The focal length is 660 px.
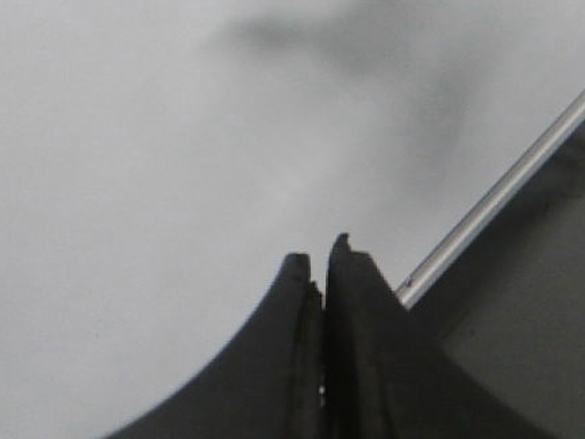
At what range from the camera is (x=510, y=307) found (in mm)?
1176

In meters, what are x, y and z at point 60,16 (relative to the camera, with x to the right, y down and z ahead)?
(-0.112, -0.098, 0.321)

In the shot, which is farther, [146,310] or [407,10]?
[407,10]

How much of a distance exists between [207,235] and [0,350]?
4.45 inches

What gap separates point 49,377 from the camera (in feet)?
1.156

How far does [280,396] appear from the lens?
0.076 m

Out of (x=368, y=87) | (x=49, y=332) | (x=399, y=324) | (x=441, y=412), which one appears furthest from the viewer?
(x=368, y=87)

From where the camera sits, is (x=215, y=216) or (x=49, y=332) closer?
(x=49, y=332)

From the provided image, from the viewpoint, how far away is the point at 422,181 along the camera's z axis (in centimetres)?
43.1

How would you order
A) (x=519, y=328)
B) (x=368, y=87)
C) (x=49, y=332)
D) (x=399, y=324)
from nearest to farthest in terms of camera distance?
(x=399, y=324) < (x=49, y=332) < (x=368, y=87) < (x=519, y=328)

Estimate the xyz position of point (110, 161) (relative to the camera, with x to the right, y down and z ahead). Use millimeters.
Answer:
(-93, -30, 345)

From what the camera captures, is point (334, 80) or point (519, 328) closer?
point (334, 80)

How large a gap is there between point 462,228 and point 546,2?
0.566ft

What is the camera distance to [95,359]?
36.1cm

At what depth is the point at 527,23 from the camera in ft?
1.463

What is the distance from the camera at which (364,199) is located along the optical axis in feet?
1.360

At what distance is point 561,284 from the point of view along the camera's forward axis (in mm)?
1176

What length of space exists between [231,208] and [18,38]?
0.455 ft

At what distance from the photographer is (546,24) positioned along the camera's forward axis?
45.4cm

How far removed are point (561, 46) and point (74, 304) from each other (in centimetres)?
36.6

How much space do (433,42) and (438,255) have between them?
0.142 m

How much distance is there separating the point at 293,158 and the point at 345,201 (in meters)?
0.045

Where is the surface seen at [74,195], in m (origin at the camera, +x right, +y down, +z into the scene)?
(-0.109, -0.013, 0.341)
